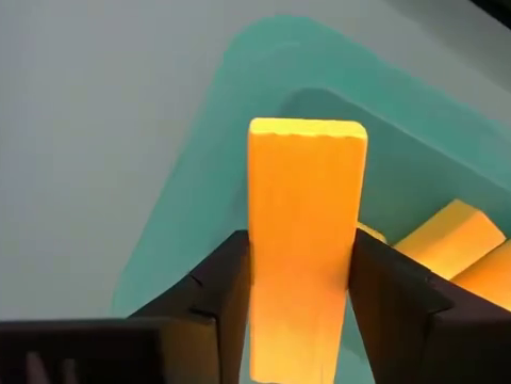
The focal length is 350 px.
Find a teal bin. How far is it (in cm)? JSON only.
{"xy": [297, 73], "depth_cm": 16.8}
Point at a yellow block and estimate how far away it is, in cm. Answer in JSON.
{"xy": [307, 153], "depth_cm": 8.6}
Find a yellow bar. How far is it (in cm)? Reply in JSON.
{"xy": [458, 236], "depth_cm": 13.8}
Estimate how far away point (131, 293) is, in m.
0.206
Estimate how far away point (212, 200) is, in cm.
18.6
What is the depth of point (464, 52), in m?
0.152
